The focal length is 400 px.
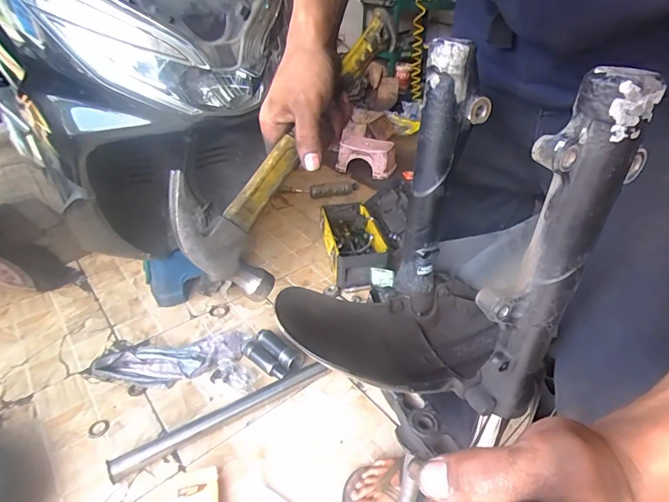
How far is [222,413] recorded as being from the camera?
2.910ft

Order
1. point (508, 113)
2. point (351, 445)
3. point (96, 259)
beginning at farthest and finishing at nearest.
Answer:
point (96, 259) > point (351, 445) > point (508, 113)

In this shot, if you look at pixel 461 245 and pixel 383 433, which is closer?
pixel 461 245

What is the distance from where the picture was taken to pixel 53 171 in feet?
3.674

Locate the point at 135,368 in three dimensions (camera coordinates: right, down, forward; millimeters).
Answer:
(-479, 283, 989)

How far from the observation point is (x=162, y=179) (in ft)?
3.570

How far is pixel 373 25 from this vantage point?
41.3 centimetres

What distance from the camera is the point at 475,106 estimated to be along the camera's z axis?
373mm

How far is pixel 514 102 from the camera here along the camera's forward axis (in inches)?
16.32

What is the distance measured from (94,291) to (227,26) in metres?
0.984

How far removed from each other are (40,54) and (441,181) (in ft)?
2.318

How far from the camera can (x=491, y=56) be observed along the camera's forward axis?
39.2cm

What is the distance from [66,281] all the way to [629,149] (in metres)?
1.502

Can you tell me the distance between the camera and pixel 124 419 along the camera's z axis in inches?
36.14

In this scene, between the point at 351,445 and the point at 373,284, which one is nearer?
the point at 351,445

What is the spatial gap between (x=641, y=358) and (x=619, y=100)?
19.0cm

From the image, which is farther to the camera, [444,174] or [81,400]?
[81,400]

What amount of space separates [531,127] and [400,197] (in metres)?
1.070

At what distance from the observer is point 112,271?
4.458ft

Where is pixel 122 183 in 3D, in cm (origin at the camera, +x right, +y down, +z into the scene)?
(-47.8, -15.4, 92.1)

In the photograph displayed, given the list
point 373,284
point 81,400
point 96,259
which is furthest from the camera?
point 96,259

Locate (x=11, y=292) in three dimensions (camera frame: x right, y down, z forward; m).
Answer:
(-0.934, 0.119, 1.203)

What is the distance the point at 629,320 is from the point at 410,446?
1.099ft
